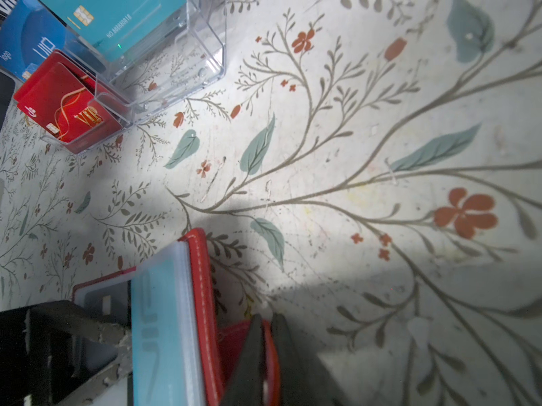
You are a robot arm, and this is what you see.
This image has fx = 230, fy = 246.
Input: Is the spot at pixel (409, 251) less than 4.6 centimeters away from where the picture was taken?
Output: No.
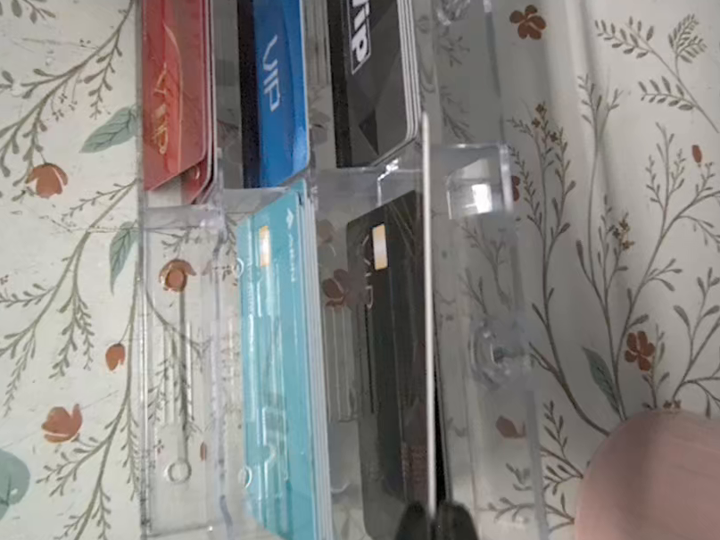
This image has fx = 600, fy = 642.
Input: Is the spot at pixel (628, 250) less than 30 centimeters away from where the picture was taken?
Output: Yes.
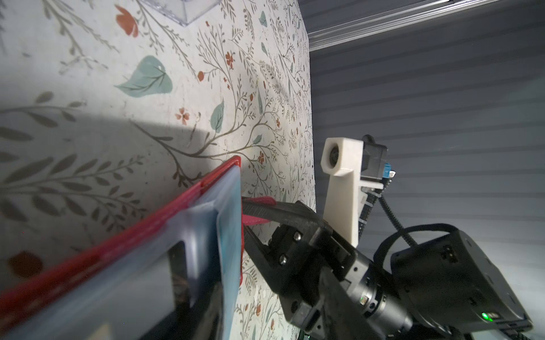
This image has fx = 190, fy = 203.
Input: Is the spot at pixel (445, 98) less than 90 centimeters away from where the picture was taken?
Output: Yes.
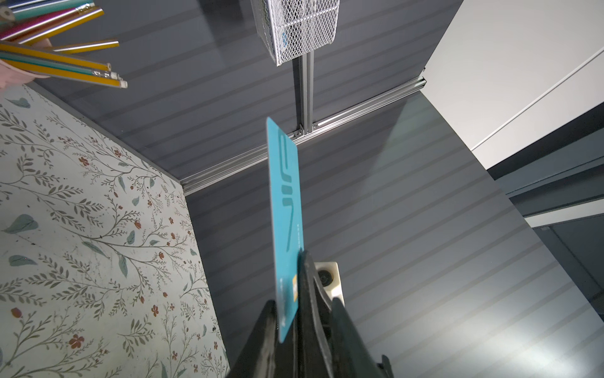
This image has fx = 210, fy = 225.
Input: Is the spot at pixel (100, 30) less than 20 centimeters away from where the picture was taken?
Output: No.
